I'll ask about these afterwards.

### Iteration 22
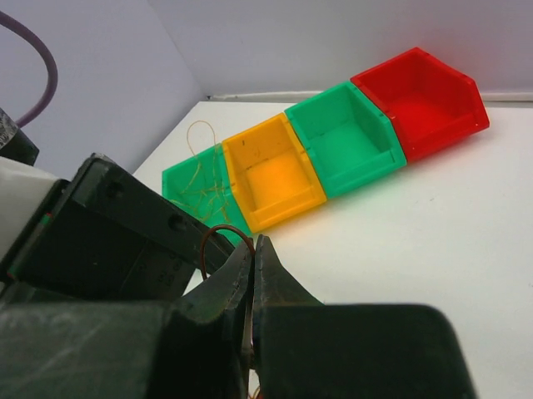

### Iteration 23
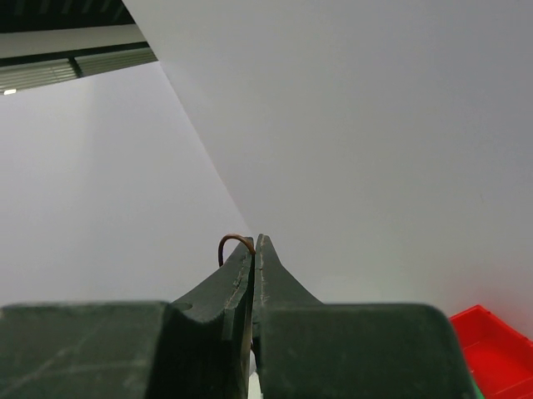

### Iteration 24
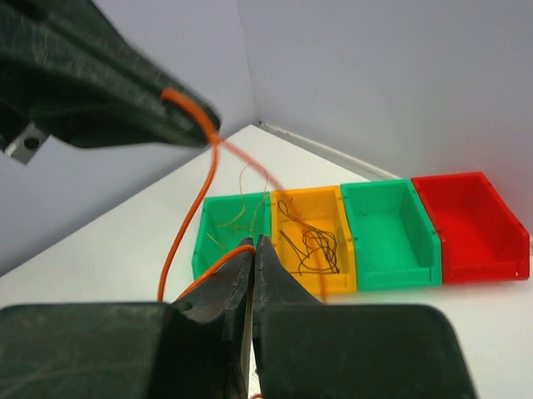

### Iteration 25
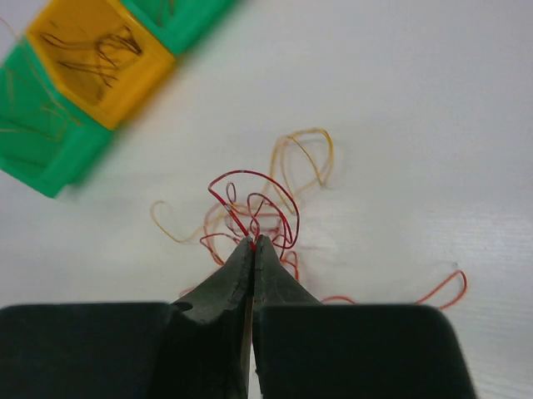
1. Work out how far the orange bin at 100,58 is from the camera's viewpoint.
Approximately 468 millimeters.
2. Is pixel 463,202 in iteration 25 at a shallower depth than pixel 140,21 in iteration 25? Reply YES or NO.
YES
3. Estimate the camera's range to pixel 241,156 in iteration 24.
Pixel 241,156 in iteration 24 sits about 800 millimeters away.
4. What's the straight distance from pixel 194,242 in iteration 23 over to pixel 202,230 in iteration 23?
Best guess: 43 millimeters.
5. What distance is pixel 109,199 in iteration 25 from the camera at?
413 millimeters.
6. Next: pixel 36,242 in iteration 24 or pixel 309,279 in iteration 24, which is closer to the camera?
Pixel 309,279 in iteration 24 is in front.
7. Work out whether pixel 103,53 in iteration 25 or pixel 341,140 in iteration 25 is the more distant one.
Pixel 103,53 in iteration 25 sits farther back.
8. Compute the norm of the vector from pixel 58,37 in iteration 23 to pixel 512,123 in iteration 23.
Roughly 3096 millimeters.
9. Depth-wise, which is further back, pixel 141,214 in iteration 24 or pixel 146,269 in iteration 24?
Pixel 141,214 in iteration 24 is further.
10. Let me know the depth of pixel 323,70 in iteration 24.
I'd say 667 millimeters.
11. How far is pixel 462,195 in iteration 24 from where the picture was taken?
I'd say 570 millimeters.
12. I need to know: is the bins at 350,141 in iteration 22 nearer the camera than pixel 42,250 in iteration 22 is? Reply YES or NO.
NO
